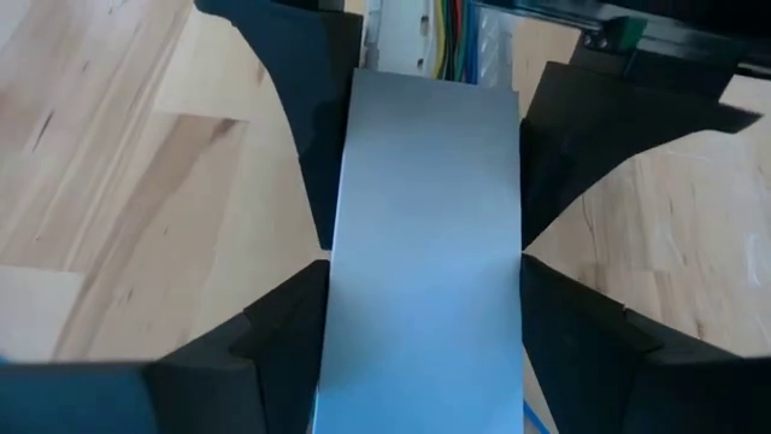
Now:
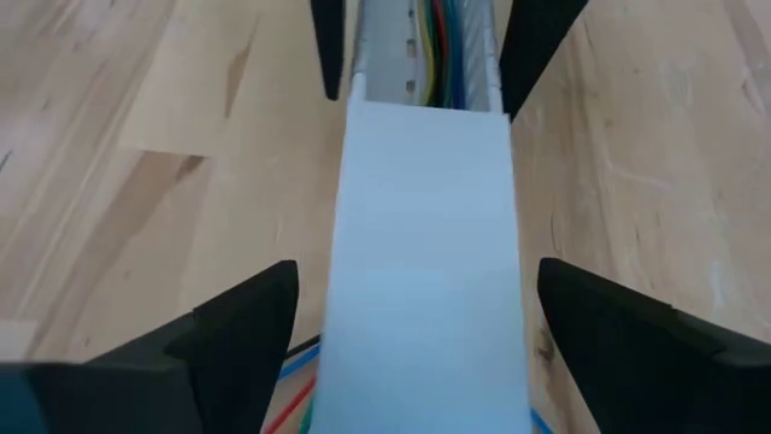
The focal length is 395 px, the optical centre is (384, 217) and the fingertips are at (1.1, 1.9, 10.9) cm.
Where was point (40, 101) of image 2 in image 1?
[79, 63]
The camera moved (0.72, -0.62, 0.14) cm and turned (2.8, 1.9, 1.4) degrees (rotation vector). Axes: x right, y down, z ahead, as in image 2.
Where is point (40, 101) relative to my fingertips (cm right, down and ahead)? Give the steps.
In image 1: (79, 63)
Lens distortion: small
Without the rotation = (79, 63) rotated by (-2.8, -1.9, -1.4) degrees = (60, 89)
Parallax in x = 60 - 40 = 20 px
Pixels from centre = 60 - 384 = -324 px
Depth = (focal length * move right - pixels from centre * move ahead) / parallax = (395 * 0.72 - (-324) * 0.14) / 20 = (284.4 - (-45.36)) / 20 = 329.76 / 20 = 16.5 cm
Right of the camera ≈ -14.6 cm
Down from the camera ≈ -4.9 cm
Offset = (right, down, depth) - fingertips = (-14.6, -4.9, 16.5) - (1.1, 1.9, 10.9) = (-15.7, -6.8, 5.6) cm
Would the fingertips close on that exact spot? no
